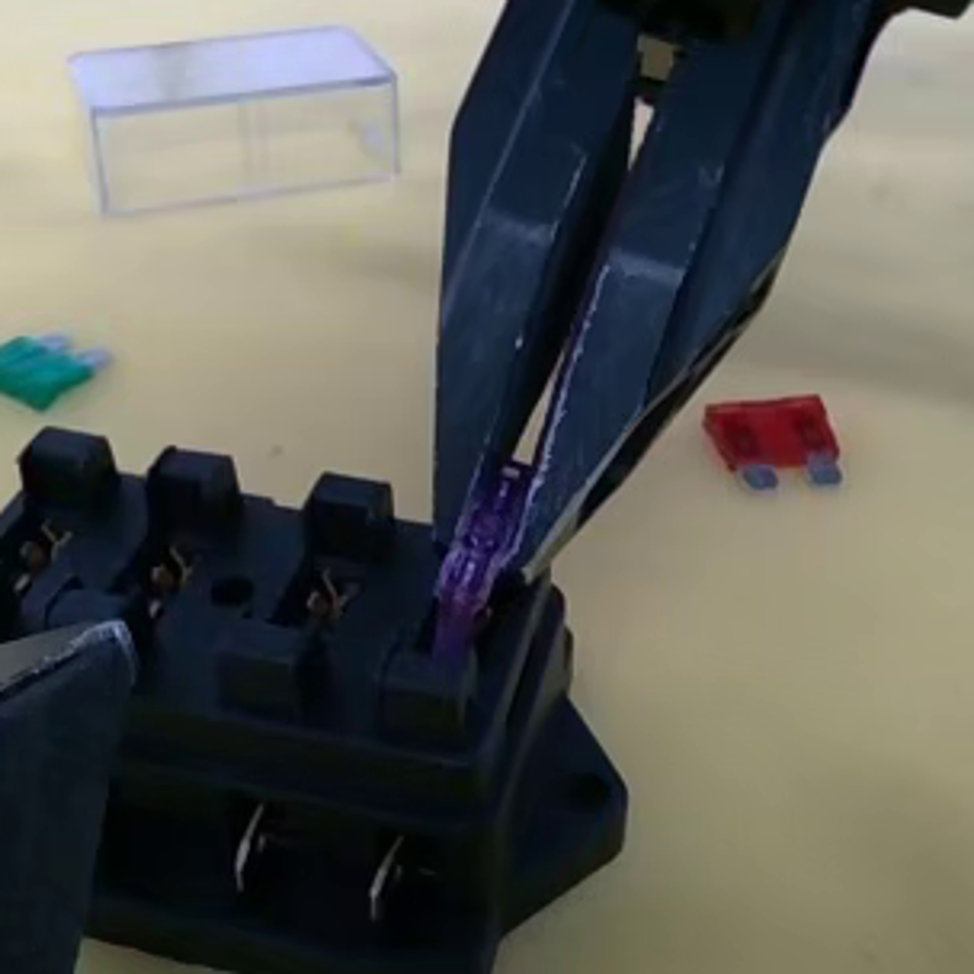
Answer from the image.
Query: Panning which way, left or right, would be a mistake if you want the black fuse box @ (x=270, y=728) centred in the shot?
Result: Right.
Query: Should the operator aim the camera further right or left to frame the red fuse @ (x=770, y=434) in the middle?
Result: Right.
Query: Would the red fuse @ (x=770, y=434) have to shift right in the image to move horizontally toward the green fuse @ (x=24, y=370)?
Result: No.
